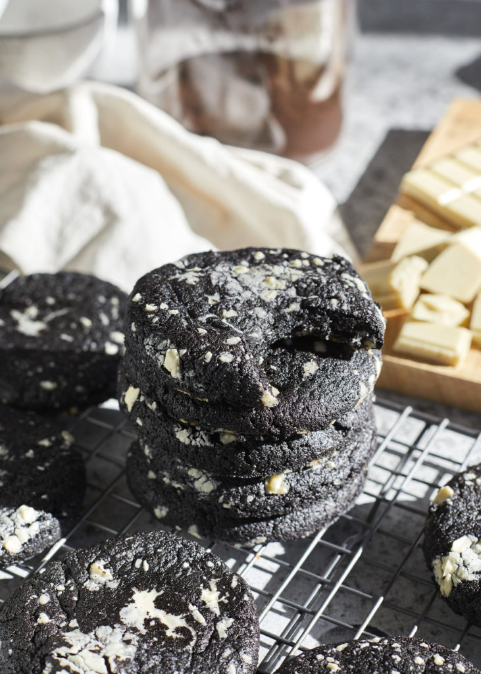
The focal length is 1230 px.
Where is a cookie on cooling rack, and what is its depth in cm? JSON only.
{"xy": [254, 339], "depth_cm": 39.1}
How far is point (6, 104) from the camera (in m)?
0.59
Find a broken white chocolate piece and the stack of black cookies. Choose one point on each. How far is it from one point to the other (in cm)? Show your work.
Broken white chocolate piece: pixel (433, 342), depth ~ 49.2 cm
Stack of black cookies: pixel (250, 391), depth ~ 37.7 cm
Difference in the image plane ~ 7.5 cm
Depth difference = 49.2 - 37.7 = 11.5 cm
Distance = sqrt(difference in the image plane**2 + depth difference**2) = sqrt(7.5**2 + 11.5**2) = 13.7 cm
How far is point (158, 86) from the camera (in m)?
0.62
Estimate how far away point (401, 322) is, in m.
0.52
